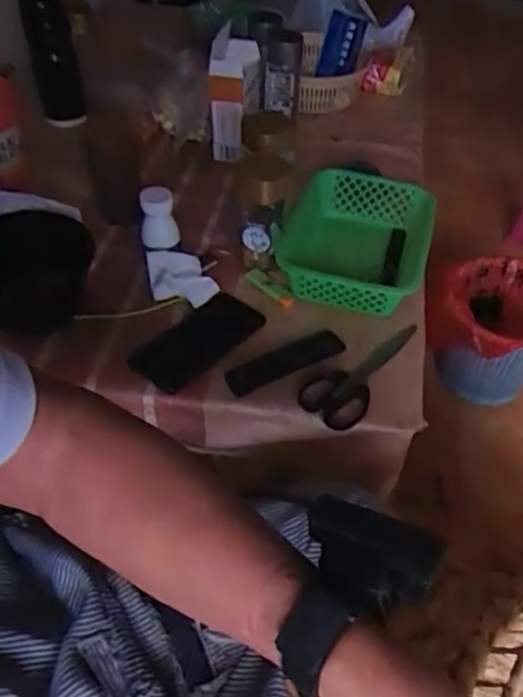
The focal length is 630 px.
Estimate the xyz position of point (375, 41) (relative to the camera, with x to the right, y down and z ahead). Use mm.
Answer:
(238, -633, 1316)

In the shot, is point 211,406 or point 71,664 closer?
point 71,664

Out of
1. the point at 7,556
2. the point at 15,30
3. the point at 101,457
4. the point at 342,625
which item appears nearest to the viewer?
the point at 342,625

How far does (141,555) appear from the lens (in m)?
0.325

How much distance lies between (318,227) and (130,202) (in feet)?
0.860

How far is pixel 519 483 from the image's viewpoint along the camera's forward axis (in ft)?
3.770

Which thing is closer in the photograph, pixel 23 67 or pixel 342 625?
pixel 342 625

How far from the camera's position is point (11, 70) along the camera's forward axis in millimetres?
1052

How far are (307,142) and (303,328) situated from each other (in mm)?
453

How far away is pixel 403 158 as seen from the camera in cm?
107.5

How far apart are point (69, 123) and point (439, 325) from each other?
0.748 metres

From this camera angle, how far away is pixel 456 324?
1131 millimetres

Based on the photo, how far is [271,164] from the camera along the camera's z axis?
2.585 ft

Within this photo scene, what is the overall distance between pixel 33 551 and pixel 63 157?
818mm

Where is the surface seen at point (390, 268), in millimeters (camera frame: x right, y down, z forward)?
(171, -106, 825)

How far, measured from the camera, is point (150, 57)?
3.576 ft

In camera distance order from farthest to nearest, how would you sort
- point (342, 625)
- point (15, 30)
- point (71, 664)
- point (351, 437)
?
point (15, 30)
point (351, 437)
point (71, 664)
point (342, 625)

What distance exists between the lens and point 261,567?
29.9 cm

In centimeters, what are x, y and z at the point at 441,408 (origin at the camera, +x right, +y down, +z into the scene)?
(36.6, 12.2, 125.1)

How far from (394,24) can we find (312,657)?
131.5cm

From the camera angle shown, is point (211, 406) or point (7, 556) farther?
point (211, 406)

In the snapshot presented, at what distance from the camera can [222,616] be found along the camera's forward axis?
31.4 centimetres

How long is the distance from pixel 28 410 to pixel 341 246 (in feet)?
2.044
